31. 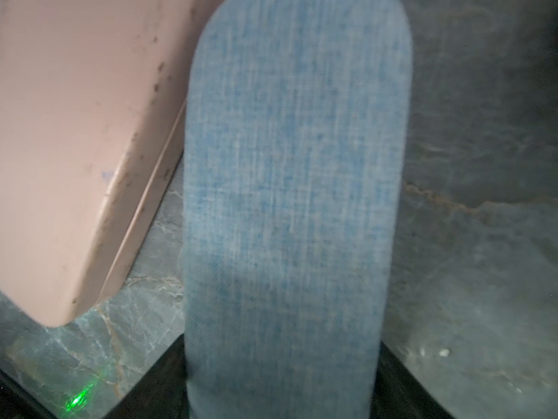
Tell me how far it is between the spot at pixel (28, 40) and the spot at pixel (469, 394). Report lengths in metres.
Going straight from the spot at pixel (28, 40) to the spot at pixel (469, 394) covers 0.197 metres.

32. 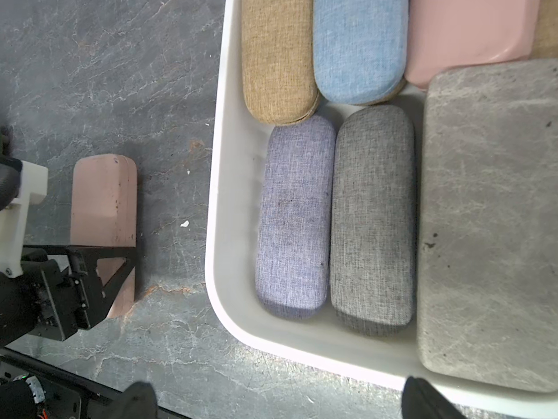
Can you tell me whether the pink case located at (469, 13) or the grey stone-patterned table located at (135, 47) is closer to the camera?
Between the pink case located at (469, 13) and the grey stone-patterned table located at (135, 47), the lens is nearest to the pink case.

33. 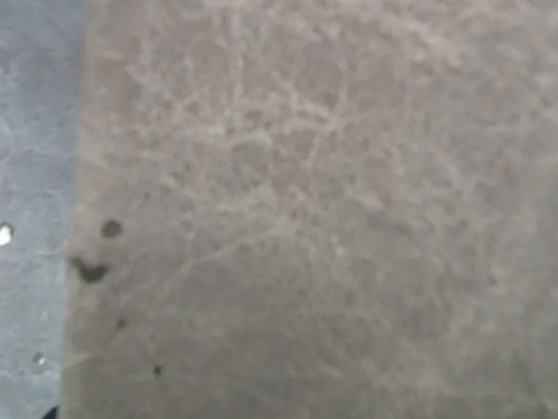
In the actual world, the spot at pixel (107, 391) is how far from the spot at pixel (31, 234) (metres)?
In the real scene, the spot at pixel (107, 391) and the spot at pixel (31, 234) are separated by 0.047 metres, point to point.

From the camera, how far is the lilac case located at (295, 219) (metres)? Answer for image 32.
Relative to the camera, the lilac case located at (295, 219) sits at a depth of 0.239 metres.

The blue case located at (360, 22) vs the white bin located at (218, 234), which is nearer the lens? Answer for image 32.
Of the blue case located at (360, 22) and the white bin located at (218, 234), the camera is closer to the blue case.

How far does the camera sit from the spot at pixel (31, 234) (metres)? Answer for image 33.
Looking through the camera, the spot at pixel (31, 234) is about 0.101 metres away.

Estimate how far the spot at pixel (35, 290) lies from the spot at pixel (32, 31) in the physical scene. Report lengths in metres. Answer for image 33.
The spot at pixel (32, 31) and the spot at pixel (35, 290) sit about 0.046 metres from each other.

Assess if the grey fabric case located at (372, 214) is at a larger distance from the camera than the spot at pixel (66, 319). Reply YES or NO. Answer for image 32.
NO

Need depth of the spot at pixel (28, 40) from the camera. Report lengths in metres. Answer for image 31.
The spot at pixel (28, 40) lies at roughly 0.077 metres from the camera.

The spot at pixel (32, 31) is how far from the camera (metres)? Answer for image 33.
The z-distance from the camera to the spot at pixel (32, 31) is 0.089 metres.

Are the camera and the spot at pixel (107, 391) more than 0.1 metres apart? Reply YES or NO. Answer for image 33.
NO

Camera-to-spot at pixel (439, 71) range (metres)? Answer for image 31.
As far as I can tell, the spot at pixel (439, 71) is 0.077 metres from the camera.

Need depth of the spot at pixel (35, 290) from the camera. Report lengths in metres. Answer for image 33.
The estimated depth of the spot at pixel (35, 290) from the camera is 0.104 metres.

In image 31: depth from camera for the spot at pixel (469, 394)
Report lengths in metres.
As far as I can tell, the spot at pixel (469, 394) is 0.090 metres from the camera.

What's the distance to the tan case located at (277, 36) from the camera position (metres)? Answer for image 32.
In camera coordinates, the tan case located at (277, 36) has a depth of 0.227 metres.

